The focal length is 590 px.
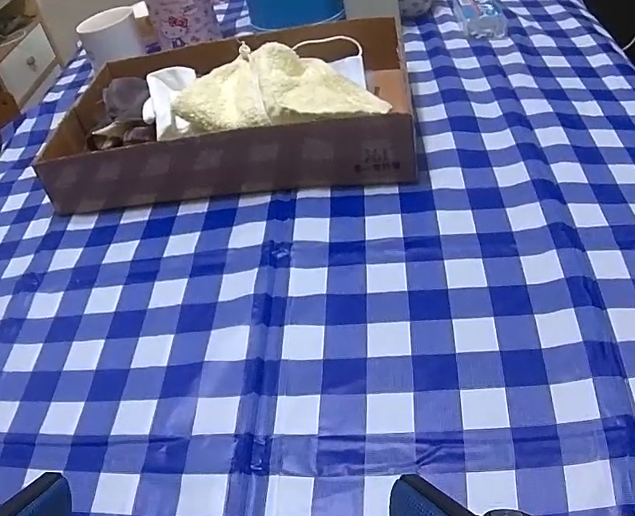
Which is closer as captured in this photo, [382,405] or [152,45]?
[382,405]

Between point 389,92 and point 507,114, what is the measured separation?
12.5 cm

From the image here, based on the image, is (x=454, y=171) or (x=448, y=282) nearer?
(x=448, y=282)

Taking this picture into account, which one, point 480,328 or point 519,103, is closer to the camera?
point 480,328

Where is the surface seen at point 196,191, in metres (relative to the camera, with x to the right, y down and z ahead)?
(-0.104, -0.059, 0.515)

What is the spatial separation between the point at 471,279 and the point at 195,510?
0.24 metres

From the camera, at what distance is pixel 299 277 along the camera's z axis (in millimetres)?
430

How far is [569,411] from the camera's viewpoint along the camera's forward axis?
0.32 meters

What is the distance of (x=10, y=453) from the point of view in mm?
350

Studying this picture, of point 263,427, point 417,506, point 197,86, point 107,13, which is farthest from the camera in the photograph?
point 107,13

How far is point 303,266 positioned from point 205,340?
0.298 feet

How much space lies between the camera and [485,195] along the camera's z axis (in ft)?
1.54

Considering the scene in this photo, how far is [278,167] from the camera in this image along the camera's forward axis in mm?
490

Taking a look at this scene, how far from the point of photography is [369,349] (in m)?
0.38

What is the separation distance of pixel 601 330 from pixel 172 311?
0.984 ft

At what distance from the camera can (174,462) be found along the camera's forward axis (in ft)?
1.09

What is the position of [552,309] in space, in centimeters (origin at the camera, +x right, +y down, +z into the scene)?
(15.8, 3.0, 37.7)

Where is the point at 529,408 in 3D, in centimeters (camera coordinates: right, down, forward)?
(12.6, 8.4, 32.7)

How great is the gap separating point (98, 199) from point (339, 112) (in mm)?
233

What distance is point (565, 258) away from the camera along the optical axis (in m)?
0.41

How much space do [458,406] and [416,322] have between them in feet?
0.23

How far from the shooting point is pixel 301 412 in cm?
34.7

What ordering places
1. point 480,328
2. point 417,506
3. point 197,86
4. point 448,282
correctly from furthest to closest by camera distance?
1. point 197,86
2. point 448,282
3. point 480,328
4. point 417,506
